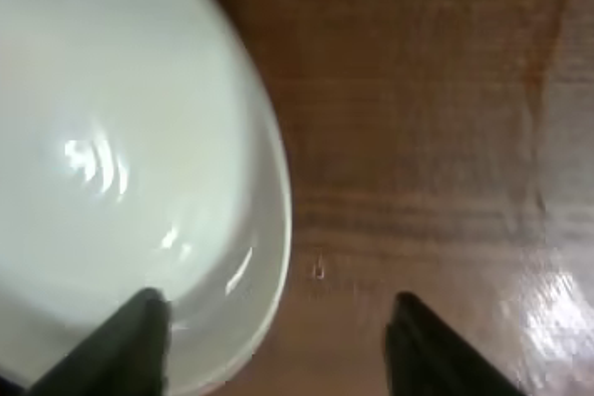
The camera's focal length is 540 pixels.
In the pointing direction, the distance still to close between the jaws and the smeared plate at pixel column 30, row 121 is 105 mm.
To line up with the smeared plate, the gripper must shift left.
